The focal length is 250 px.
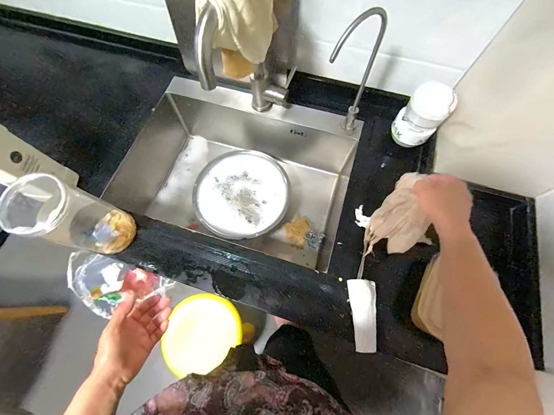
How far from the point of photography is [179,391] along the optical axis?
28.8 cm

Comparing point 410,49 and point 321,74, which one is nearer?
point 410,49

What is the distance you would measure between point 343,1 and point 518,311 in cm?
71.5

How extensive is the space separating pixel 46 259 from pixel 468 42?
2108 millimetres

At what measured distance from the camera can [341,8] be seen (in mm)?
535

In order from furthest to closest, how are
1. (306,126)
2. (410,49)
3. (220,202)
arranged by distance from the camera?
(306,126)
(220,202)
(410,49)

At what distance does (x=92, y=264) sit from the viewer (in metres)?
0.60

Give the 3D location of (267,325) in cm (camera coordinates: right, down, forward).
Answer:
(-4.1, 52.4, 112.9)

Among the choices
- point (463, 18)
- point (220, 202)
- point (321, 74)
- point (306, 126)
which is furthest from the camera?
point (306, 126)

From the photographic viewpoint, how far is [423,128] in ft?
1.86

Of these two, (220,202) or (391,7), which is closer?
(391,7)

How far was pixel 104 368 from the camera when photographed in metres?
0.34

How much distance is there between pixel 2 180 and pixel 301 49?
2.173ft

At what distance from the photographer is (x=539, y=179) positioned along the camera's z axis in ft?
1.70

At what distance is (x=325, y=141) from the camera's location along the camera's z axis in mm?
820

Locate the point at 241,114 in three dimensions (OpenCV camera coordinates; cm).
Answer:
(-11.4, -29.8, 81.0)

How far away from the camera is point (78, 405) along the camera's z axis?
321mm

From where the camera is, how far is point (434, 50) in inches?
20.80

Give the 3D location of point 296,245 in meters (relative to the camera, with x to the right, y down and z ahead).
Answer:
(0.057, 0.110, 0.735)

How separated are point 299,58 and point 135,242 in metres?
0.56

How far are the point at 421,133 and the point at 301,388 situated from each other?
559 mm

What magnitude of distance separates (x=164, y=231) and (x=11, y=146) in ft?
0.98
